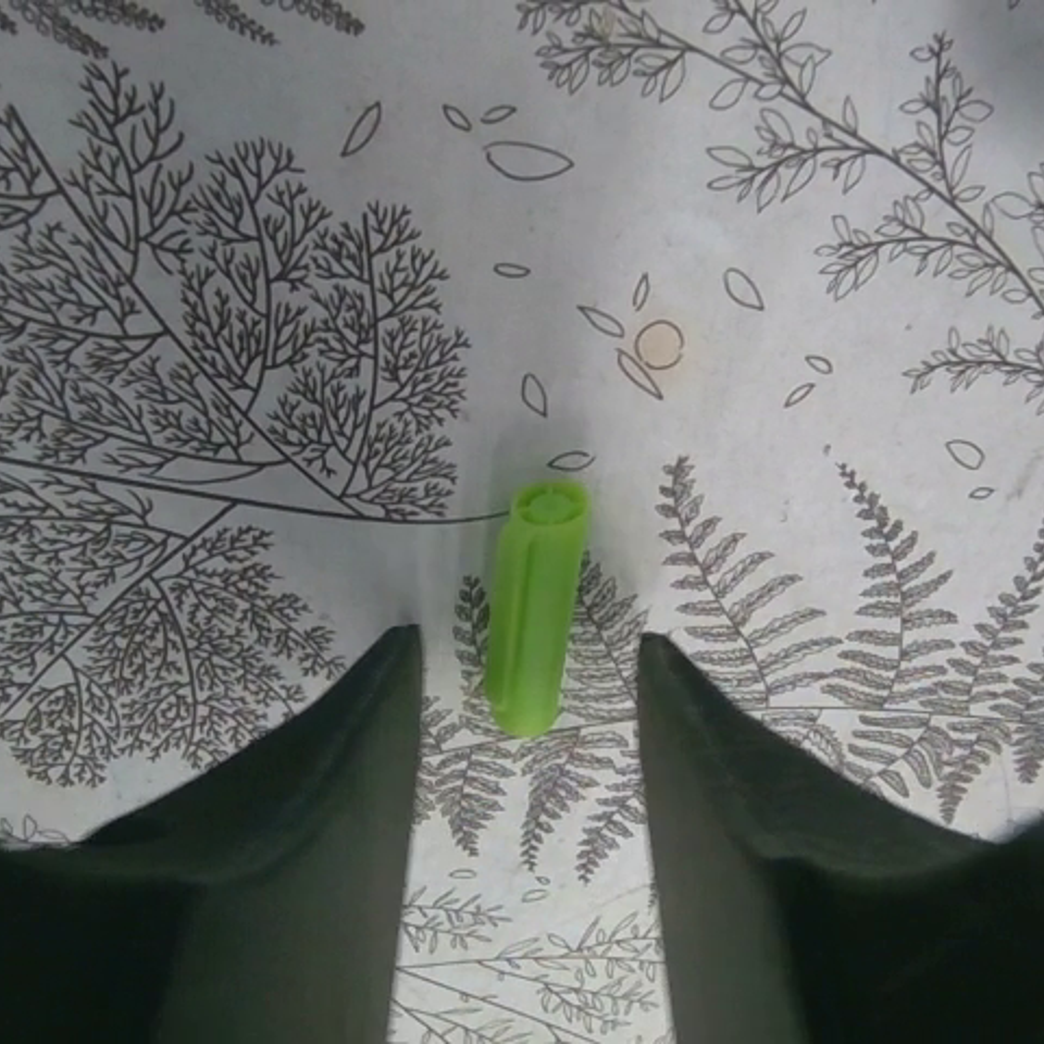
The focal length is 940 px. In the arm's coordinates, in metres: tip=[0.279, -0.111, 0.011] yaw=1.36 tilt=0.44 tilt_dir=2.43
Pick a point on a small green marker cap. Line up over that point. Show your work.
Small green marker cap: at (547, 527)
Where the gripper would land: (534, 649)
Error right in the image ≈ 0.001 m
Error up in the image ≈ 0.023 m
Image right, in the arm's axes = (cos(yaw), sin(yaw)) = (cos(1.36), sin(1.36)) = (0.209, 0.978)
Image up, in the arm's axes = (-sin(yaw), cos(yaw)) = (-0.978, 0.209)
Move = error right × image right + error up × image up = 0.001 × (0.209, 0.978) + 0.023 × (-0.978, 0.209) = (-0.022, 0.006) m
New position = tip + move = (0.279, -0.111) + (-0.022, 0.006) = (0.257, -0.105) m
Distance to move = √((-0.022)² + 0.006²) = 0.023 m
Lined up to begin with (within 0.02 m)? 0.023 ≥ 0.02, so no
